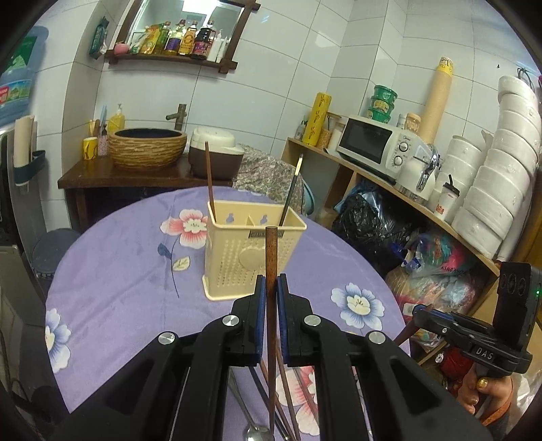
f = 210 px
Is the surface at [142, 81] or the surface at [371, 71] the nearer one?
Looks like the surface at [142, 81].
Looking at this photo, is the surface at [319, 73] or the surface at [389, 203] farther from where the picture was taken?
The surface at [319, 73] is deeper.
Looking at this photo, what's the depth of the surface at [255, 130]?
Approximately 121.8cm.
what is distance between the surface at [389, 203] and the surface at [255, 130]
89.7cm or so.
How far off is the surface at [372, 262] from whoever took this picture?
The depth is 82.3cm.
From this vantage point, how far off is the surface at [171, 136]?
It's about 88.8cm away.
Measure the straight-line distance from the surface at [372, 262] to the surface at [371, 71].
Somewhere around 111.5cm.
